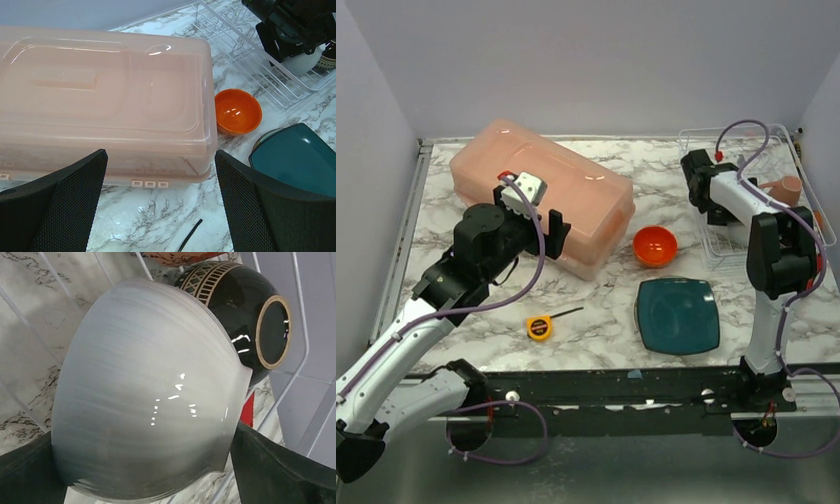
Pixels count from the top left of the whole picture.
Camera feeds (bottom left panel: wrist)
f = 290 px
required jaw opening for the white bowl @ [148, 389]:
0.072 m
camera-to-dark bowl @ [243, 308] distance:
0.189 m
